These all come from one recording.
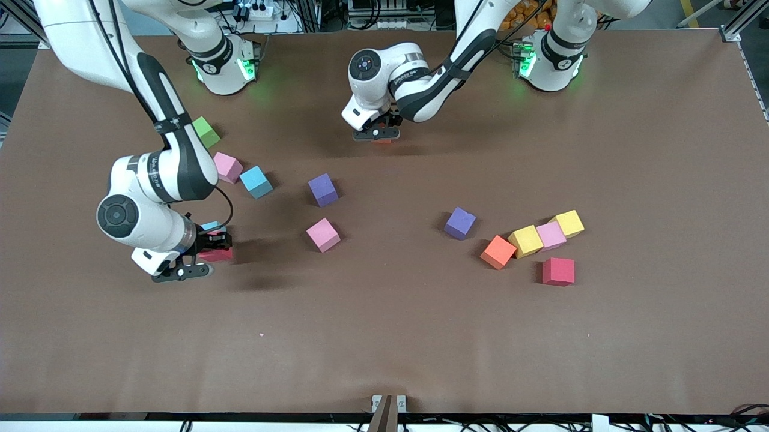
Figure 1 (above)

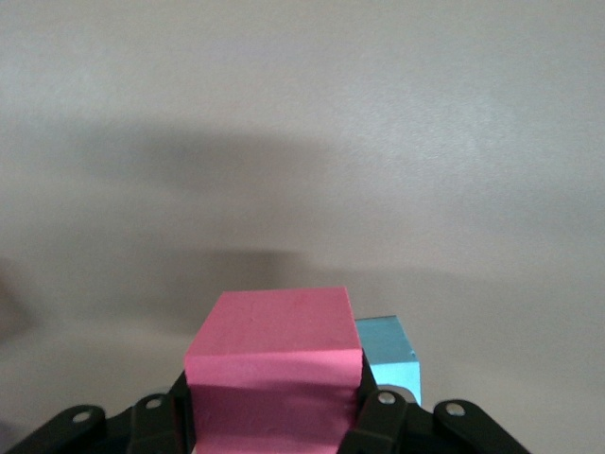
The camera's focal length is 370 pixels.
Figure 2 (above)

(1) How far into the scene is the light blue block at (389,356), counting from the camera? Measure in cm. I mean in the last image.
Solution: 21.2
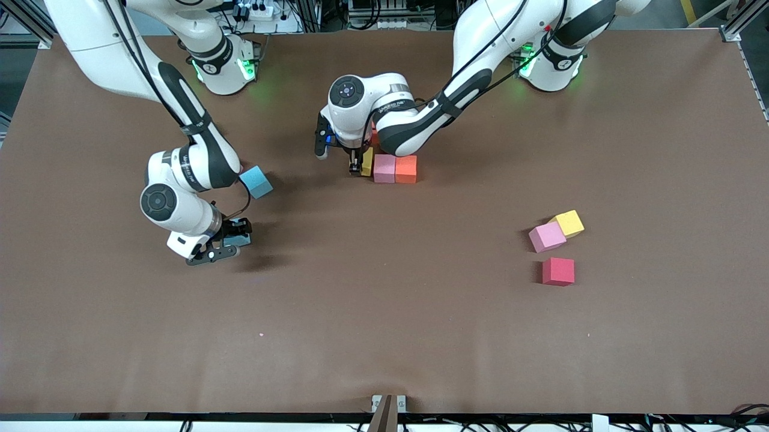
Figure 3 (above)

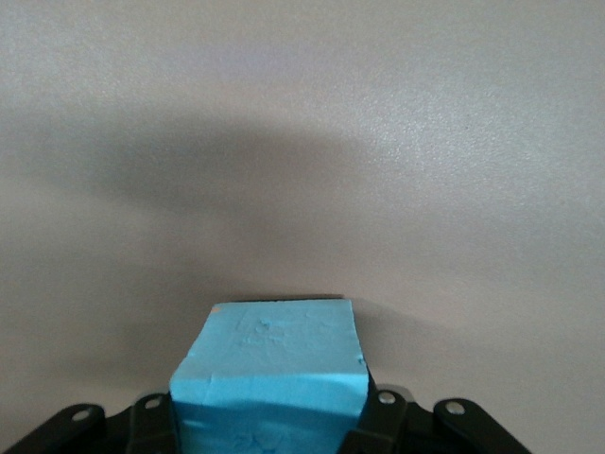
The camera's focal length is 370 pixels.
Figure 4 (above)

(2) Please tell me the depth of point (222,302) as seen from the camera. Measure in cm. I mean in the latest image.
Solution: 17.1
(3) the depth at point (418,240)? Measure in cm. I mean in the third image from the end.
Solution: 24.2
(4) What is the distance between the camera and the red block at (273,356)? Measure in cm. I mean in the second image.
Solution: 11.9
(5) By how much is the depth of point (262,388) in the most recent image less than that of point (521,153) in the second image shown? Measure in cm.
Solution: 11.9
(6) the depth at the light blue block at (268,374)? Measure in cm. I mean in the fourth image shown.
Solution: 10.8
